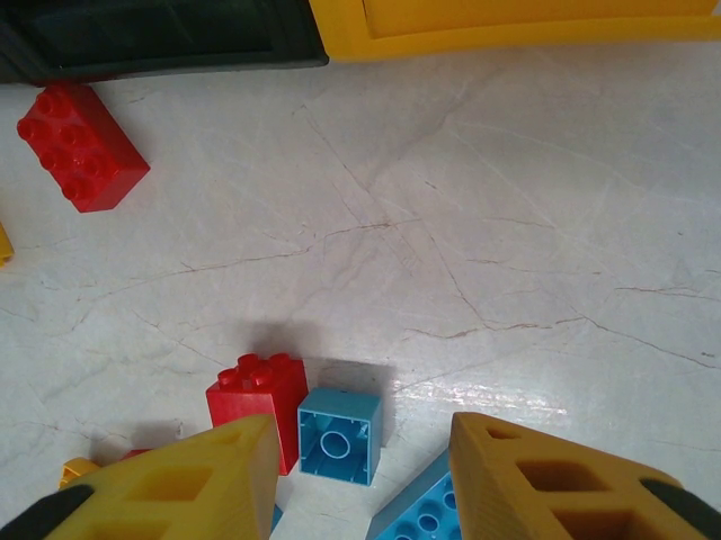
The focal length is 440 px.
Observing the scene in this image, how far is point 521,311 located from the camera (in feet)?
0.562

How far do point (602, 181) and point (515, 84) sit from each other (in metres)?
0.045

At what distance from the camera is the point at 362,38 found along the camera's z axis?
0.130m

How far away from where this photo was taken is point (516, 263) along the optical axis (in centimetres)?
16.8

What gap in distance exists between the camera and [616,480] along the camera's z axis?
6.3 centimetres

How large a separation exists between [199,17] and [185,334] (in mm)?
143

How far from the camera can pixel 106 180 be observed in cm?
18.9

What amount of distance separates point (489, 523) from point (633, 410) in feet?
0.434

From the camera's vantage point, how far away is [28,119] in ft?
0.622

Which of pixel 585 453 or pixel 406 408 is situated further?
pixel 406 408

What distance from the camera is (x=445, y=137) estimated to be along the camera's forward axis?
6.48 inches

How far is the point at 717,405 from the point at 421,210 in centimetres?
12.8

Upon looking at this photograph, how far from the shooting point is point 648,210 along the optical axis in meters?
0.151

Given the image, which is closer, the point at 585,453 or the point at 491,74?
the point at 585,453

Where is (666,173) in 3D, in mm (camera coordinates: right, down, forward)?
(105, -33, 147)

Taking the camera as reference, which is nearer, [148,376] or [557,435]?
[557,435]

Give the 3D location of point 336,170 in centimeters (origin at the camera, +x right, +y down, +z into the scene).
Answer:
(-0.8, -4.1, 17.9)

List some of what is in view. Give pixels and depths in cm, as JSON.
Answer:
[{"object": "table", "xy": [507, 225], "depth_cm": 16.6}, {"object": "light-blue lego", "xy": [338, 435], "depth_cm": 19.1}]
